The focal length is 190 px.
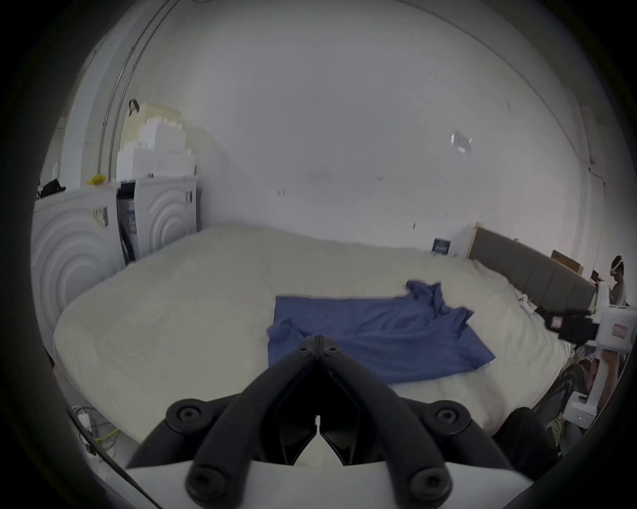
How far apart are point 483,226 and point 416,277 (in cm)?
120.5

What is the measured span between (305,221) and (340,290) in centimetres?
77.0

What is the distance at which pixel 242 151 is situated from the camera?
111.6cm

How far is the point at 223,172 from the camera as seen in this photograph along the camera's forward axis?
1157 millimetres

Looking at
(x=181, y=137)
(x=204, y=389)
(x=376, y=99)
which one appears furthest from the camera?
(x=376, y=99)

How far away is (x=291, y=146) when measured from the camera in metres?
1.117

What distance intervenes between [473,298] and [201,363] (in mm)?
1002

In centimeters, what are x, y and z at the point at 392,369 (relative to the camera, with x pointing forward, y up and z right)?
(32.5, -23.8, 15.2)

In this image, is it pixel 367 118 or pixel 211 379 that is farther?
pixel 367 118

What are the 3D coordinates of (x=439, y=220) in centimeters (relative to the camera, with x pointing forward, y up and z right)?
(128.4, 27.5, 95.9)

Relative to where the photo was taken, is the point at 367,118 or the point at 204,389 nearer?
the point at 204,389

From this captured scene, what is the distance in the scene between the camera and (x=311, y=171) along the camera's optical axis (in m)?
1.178

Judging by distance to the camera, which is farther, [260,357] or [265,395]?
[260,357]

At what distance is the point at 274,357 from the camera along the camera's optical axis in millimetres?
337

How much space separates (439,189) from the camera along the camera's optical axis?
47.32 inches

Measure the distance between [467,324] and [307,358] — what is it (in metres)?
0.630

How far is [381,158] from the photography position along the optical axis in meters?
1.142

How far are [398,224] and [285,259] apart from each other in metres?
0.919

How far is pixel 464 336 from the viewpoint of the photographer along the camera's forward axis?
419 mm

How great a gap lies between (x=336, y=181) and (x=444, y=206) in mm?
886

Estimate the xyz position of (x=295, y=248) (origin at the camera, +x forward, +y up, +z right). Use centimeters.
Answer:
(94.4, 3.6, -11.7)

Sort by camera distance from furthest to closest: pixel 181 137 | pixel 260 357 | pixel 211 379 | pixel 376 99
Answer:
pixel 376 99, pixel 181 137, pixel 260 357, pixel 211 379

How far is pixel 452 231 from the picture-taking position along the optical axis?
1.312 m
